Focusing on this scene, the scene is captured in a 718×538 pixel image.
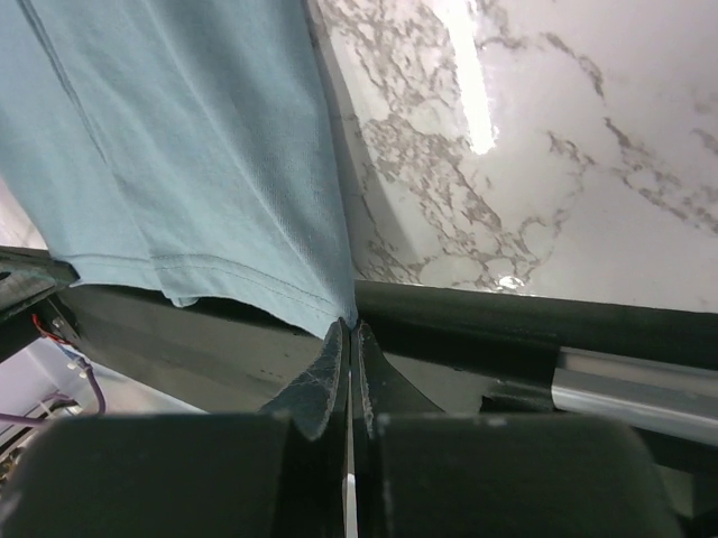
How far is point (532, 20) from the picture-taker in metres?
0.090

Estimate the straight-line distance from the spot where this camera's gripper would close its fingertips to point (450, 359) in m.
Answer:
0.045

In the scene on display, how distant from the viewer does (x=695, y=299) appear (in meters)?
0.106

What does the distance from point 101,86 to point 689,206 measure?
8.37 inches

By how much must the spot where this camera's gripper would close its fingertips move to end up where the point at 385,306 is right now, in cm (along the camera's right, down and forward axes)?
(1.3, -0.6, 2.7)

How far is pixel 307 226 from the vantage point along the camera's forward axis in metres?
0.148

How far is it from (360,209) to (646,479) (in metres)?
0.123

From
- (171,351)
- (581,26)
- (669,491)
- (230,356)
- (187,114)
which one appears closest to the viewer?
(581,26)

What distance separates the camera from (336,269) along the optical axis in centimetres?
15.2

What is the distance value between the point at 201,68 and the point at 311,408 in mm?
115

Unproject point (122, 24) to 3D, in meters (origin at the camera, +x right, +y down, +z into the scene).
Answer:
(-0.084, -0.089, 0.156)

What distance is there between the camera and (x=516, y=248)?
0.407ft

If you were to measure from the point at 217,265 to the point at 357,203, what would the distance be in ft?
0.302

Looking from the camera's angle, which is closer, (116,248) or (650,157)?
(650,157)

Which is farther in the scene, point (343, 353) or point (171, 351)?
point (171, 351)

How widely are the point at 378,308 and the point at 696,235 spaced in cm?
10.8

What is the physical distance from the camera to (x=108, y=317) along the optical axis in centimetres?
36.6

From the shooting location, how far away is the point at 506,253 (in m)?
0.127

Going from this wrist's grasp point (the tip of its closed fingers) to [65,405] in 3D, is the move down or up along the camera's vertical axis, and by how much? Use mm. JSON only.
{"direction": "down", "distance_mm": 222}

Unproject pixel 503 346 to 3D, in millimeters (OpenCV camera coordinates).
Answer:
(54, 28, 160)

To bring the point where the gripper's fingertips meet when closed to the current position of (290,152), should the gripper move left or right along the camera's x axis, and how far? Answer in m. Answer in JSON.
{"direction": "left", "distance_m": 0.019}

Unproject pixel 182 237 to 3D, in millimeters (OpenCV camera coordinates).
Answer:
(-85, -16, 212)

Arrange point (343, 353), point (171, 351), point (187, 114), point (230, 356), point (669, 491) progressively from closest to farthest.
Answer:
point (343, 353) → point (669, 491) → point (187, 114) → point (230, 356) → point (171, 351)

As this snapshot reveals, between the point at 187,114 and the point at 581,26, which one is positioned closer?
the point at 581,26

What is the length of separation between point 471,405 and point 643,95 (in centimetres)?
12.4

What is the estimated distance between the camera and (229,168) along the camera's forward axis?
165 millimetres

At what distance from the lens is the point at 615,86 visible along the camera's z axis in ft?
0.292
